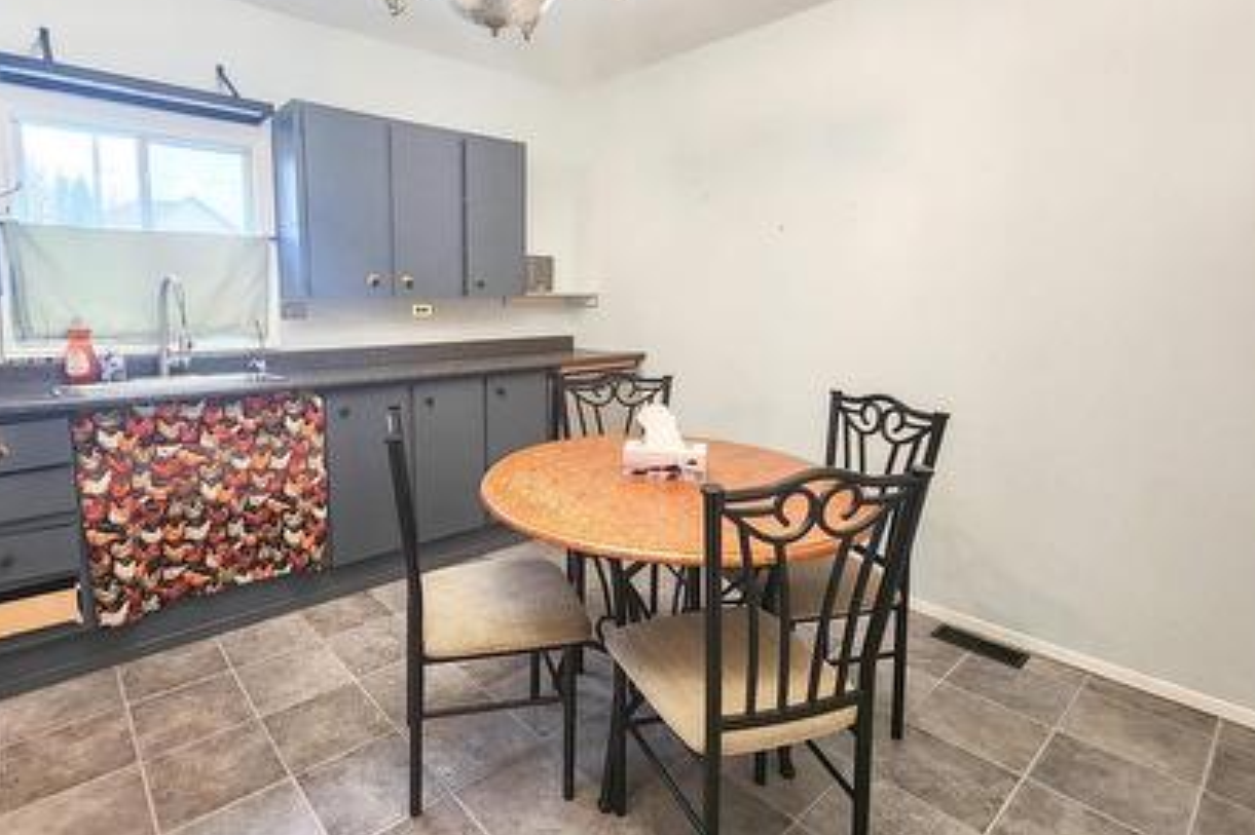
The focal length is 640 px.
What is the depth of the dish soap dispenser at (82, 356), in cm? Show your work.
Edges: (76, 320), (84, 383)
Actual span: about 24.1 cm
Apparent span = sqrt((84 - 76)^2 + (383 - 320)^2) = 64 px
Depth = focal length * actual span / apparent span = 640 * 24.1 / 64 = 241.0 cm
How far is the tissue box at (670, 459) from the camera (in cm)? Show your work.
Edges: (621, 455), (707, 461)
Actual span: about 24.7 cm
Apparent span = sqrt((707 - 621)^2 + (461 - 455)^2) = 86 px
Depth = focal length * actual span / apparent span = 640 * 24.7 / 86 = 183.8 cm
